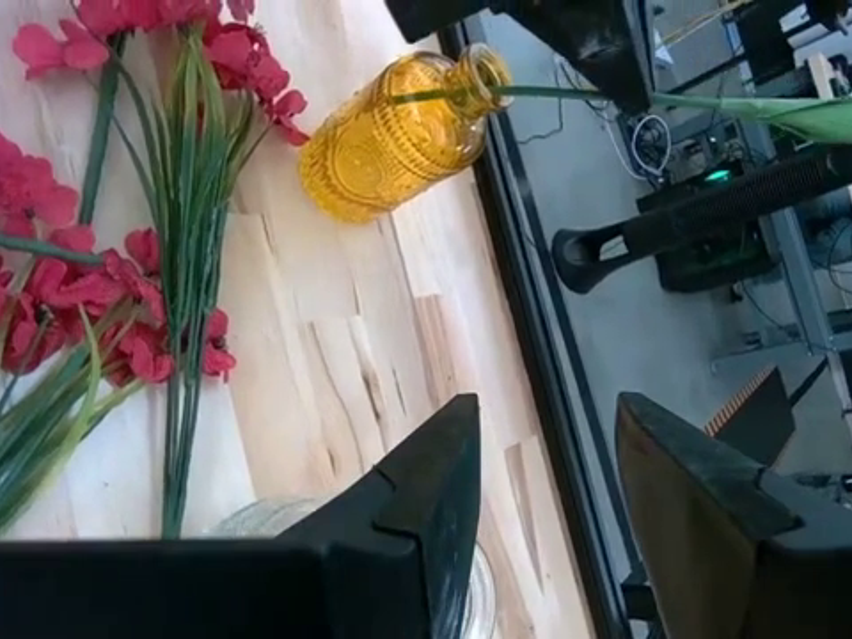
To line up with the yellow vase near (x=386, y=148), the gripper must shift left.
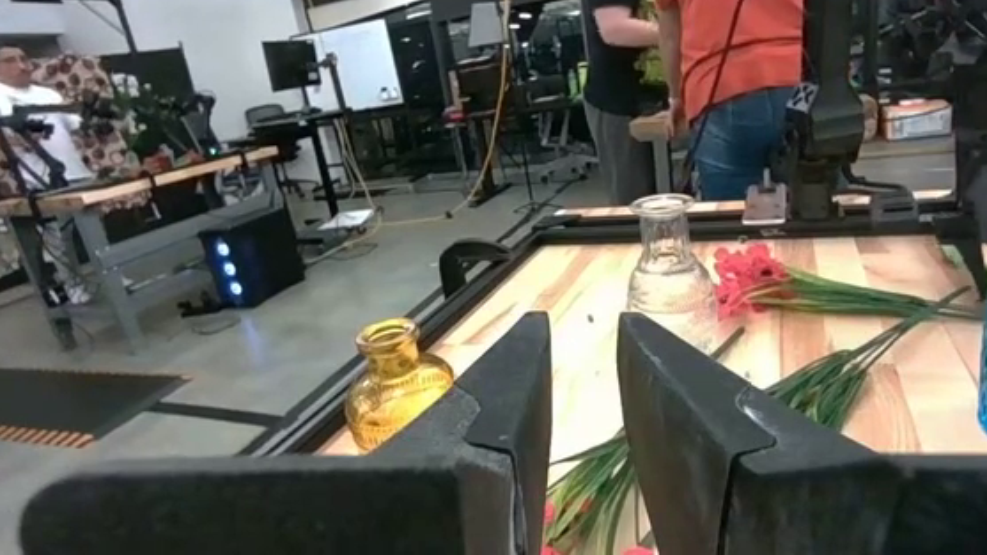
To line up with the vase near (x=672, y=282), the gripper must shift right.
